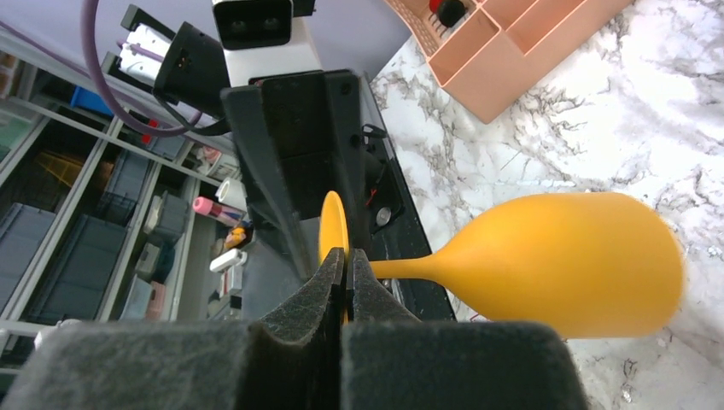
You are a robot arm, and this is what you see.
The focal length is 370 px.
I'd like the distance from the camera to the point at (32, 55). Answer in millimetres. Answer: 627 millimetres
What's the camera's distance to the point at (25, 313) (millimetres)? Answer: 1556 millimetres
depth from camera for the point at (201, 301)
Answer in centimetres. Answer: 228 centimetres
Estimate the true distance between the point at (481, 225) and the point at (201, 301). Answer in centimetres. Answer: 242 centimetres
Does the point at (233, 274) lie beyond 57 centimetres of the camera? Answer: yes
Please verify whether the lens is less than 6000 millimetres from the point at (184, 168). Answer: yes
